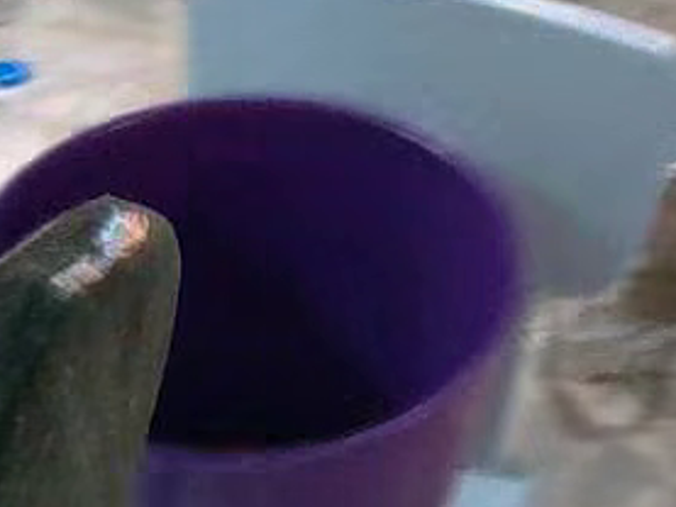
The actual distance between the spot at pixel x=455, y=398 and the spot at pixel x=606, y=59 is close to 10.4 inches.
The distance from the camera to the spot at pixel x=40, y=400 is 2.8 inches.
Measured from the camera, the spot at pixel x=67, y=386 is 2.9 inches away.
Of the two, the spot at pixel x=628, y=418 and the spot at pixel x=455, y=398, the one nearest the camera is the spot at pixel x=455, y=398.
